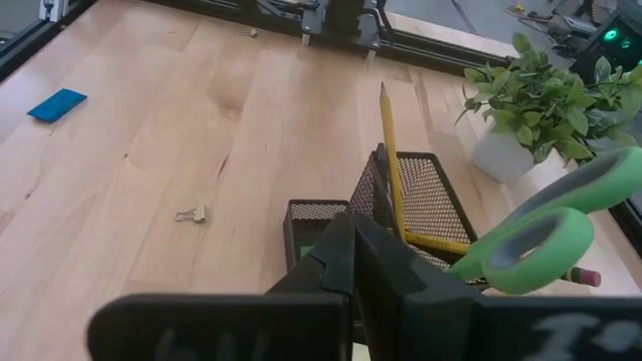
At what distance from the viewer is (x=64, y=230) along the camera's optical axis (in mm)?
243

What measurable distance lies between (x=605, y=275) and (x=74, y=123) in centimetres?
55.9

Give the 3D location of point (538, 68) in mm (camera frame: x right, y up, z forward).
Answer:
(213, 109, 317)

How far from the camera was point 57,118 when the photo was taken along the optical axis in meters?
0.305

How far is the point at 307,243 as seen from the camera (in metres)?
0.273

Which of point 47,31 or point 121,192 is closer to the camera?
point 121,192

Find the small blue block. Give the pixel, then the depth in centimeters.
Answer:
(56,103), 31.2 centimeters

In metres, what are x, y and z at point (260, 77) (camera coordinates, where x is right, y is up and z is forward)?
(-0.079, 0.132, 0.422)

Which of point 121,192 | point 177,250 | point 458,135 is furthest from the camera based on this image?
point 458,135

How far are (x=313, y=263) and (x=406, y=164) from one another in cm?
18.4

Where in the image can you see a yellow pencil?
(391, 157)

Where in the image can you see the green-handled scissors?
[548,236]

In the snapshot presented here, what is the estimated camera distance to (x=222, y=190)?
0.979ft

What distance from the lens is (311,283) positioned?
0.204 feet

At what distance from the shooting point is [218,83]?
0.394 meters

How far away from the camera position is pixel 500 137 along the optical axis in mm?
351

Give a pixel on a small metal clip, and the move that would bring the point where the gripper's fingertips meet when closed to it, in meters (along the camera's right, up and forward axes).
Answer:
(191,213), offset (-0.121, -0.010, 0.168)

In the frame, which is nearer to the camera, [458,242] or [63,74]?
[458,242]

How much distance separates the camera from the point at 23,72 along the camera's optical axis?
1.100ft

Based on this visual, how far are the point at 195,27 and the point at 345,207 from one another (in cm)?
36.1

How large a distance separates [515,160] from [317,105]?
237 mm
